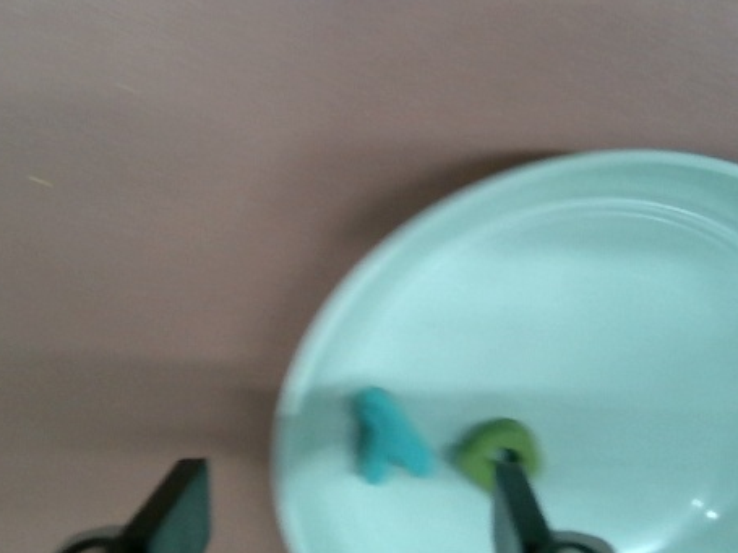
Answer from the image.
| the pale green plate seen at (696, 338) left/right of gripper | right |
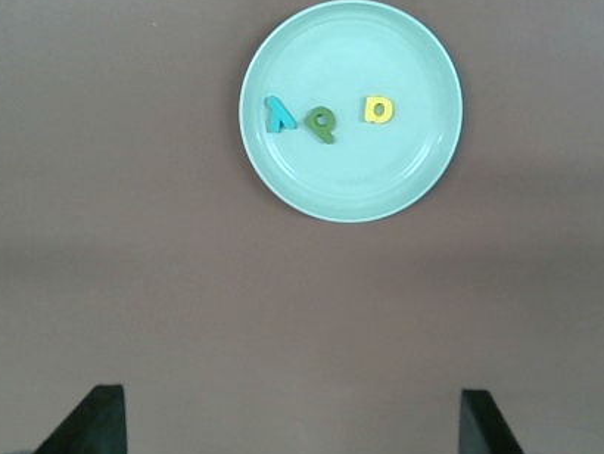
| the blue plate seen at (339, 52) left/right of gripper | right |
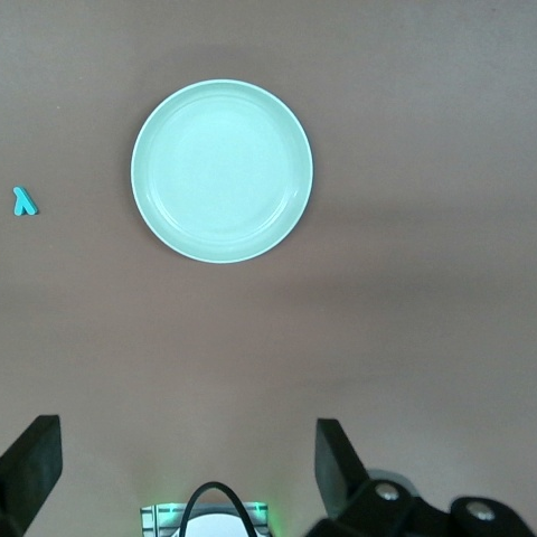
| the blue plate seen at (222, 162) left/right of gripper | right |
